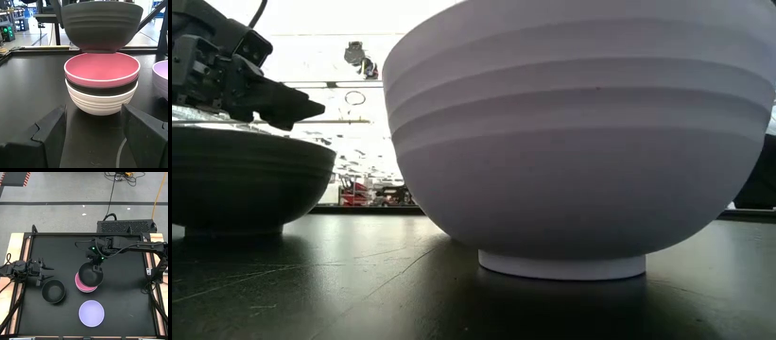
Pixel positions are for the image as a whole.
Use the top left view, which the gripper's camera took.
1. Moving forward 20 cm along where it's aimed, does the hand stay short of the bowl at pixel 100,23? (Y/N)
N
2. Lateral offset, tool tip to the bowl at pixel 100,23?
right: 18 mm
